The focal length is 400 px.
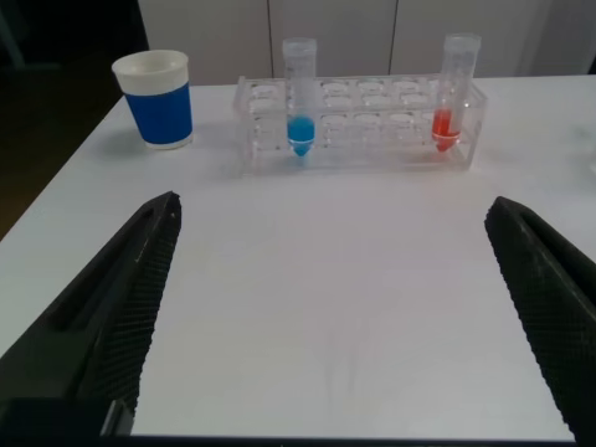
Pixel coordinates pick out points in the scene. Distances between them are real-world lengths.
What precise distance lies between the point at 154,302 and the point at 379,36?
1.38 meters

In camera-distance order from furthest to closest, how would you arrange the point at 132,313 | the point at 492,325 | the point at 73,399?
1. the point at 492,325
2. the point at 132,313
3. the point at 73,399

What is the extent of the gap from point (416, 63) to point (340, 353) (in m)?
1.23

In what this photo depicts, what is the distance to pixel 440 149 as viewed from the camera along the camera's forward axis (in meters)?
0.41

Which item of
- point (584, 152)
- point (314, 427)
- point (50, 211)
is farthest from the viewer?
point (584, 152)

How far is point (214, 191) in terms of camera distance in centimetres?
39.7

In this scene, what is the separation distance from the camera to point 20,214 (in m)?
1.66

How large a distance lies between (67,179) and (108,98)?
239.5 centimetres

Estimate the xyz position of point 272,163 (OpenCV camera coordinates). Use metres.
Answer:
(-0.027, -0.063, 0.424)

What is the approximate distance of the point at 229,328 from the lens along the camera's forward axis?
0.900 feet

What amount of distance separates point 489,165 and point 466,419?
0.28m

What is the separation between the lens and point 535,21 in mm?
1016

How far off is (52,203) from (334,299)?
0.30 meters

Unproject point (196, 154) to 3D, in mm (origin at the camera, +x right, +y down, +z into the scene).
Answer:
(-115, -78, 453)

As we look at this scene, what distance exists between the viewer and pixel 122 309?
7.9cm

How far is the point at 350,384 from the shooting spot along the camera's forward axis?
24.1 centimetres

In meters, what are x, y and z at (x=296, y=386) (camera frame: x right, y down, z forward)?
(-0.001, 0.098, 0.241)

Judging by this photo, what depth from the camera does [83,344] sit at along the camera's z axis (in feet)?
0.23

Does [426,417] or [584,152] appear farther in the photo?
[584,152]

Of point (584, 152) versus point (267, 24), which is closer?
point (584, 152)

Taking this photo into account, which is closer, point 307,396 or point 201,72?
point 307,396

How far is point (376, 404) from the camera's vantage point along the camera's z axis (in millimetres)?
231
